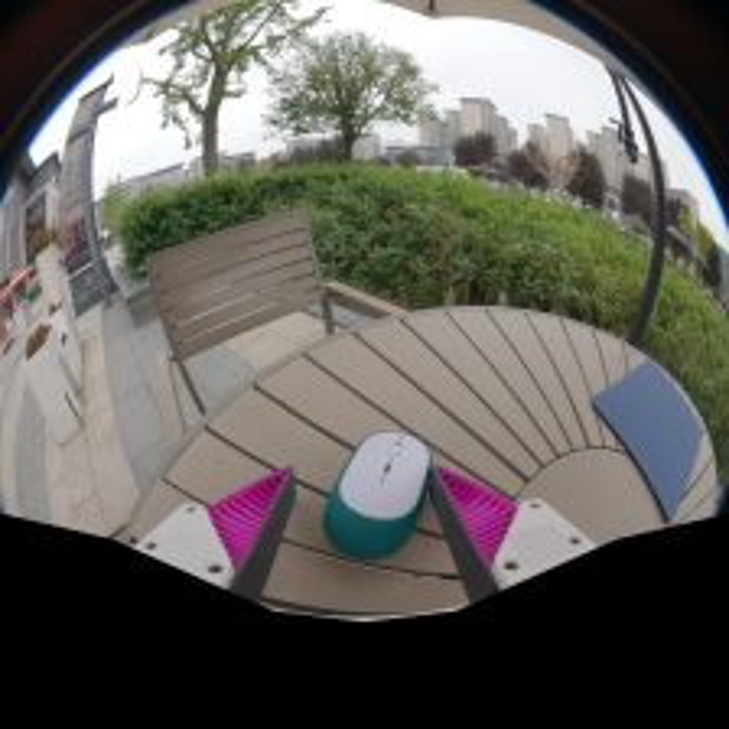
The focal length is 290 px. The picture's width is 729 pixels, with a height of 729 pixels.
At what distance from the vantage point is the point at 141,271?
2.043 meters

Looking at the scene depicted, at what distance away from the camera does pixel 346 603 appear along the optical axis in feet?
0.407

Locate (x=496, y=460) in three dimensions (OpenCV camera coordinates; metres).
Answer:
(0.106, 0.079, 0.204)

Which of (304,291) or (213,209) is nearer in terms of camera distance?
(304,291)

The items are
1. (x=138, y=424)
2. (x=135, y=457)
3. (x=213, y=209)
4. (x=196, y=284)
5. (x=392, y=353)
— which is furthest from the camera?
(x=213, y=209)

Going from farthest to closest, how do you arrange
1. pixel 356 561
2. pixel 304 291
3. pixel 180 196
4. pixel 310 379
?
1. pixel 180 196
2. pixel 304 291
3. pixel 310 379
4. pixel 356 561

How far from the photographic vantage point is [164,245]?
2084mm

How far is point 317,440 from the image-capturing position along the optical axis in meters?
0.228

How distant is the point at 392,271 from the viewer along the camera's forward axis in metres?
1.896

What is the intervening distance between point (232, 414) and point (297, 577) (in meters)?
0.165

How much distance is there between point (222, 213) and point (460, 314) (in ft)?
9.871

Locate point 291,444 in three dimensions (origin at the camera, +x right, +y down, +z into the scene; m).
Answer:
(-0.061, 0.067, 0.225)

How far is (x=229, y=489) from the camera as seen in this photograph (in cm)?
18.7

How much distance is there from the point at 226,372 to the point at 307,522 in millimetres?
1481

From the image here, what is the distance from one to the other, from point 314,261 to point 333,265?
4.495 feet

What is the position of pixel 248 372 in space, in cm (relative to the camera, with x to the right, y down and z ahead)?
(-63.0, 5.0, 146.1)

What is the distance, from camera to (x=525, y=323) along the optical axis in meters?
0.376

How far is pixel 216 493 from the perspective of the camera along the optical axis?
184 millimetres

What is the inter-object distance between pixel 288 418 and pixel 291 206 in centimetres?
236.4

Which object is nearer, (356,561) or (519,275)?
(356,561)

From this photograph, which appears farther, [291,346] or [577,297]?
[291,346]

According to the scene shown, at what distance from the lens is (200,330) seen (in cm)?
61.9

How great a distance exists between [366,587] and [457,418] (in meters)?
0.163
